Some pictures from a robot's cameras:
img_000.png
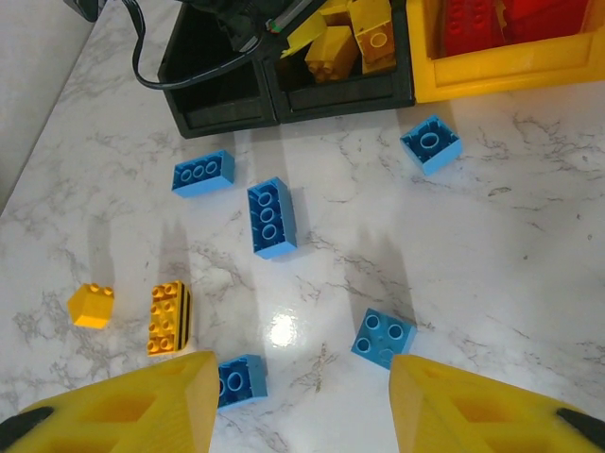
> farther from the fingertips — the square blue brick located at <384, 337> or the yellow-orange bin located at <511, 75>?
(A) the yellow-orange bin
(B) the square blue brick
A
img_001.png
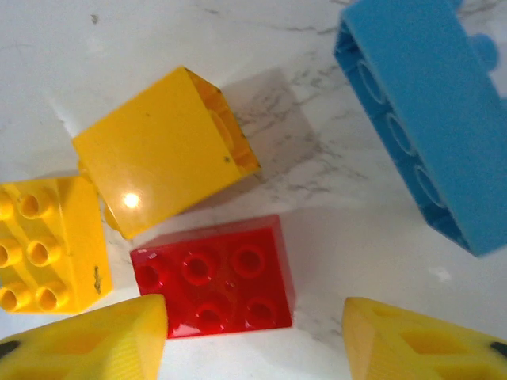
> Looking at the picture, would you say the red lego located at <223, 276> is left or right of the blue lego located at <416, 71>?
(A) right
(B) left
B
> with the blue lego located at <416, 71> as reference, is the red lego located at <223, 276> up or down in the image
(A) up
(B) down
B
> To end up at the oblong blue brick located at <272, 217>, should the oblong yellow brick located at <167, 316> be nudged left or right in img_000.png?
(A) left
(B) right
B
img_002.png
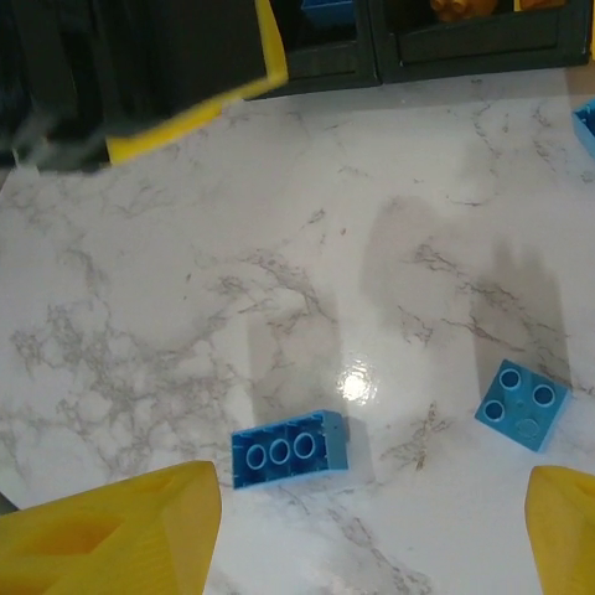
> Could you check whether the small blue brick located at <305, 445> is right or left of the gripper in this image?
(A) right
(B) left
B
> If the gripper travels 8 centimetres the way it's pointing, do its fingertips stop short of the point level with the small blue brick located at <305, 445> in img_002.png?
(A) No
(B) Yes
B
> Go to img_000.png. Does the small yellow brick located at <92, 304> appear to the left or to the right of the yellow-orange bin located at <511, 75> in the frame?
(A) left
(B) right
A
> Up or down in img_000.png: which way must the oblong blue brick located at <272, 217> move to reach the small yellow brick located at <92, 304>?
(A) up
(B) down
B
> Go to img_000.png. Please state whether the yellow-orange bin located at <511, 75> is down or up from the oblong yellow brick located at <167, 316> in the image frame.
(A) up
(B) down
A
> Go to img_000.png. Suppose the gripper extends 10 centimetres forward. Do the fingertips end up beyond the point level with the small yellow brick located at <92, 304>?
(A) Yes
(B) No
B
